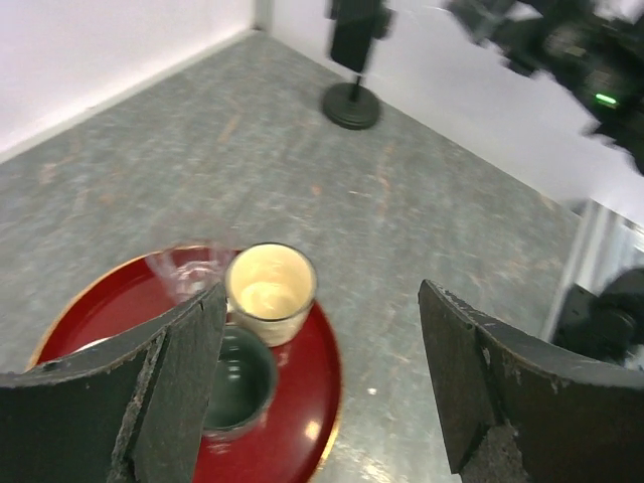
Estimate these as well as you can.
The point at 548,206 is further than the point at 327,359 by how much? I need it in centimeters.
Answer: 21.9
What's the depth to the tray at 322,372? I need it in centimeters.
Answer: 43.4
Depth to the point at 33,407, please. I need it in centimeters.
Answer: 5.2
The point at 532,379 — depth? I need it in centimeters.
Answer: 6.8
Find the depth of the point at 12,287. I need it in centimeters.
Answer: 42.9
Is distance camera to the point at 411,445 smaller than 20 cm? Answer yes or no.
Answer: no
